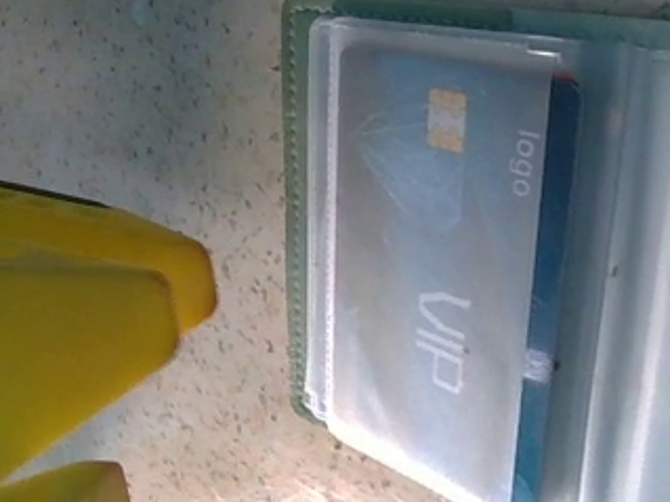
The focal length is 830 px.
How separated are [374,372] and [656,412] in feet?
0.207

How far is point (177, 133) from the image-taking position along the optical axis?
0.237m

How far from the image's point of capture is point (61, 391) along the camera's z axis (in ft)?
0.418

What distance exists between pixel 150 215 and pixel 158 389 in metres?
0.061

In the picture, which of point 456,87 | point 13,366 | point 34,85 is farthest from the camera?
point 34,85

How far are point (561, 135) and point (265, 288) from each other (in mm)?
109

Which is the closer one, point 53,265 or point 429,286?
point 53,265

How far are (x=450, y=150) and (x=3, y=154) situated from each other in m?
0.241

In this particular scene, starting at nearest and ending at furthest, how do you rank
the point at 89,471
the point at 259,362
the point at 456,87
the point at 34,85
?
1. the point at 89,471
2. the point at 456,87
3. the point at 259,362
4. the point at 34,85

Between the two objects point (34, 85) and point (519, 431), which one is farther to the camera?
point (34, 85)

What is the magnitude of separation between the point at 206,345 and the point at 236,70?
0.086 metres

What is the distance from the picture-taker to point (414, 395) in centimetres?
17.3

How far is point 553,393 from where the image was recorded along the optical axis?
0.488ft

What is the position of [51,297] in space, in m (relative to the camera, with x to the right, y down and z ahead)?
(-0.042, 0.007, 0.126)

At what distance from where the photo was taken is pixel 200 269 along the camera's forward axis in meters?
0.169

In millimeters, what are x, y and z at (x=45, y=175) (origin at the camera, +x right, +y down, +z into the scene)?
(-107, -28, 309)

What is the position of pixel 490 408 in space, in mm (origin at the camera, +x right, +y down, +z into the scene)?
(30, 30, 159)

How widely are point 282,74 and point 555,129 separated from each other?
0.253ft

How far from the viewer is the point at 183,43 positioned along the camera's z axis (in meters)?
0.225

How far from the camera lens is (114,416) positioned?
312 mm

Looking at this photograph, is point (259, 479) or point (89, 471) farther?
point (259, 479)

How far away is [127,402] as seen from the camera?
0.991 ft

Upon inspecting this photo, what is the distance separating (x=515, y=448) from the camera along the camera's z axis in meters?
0.157
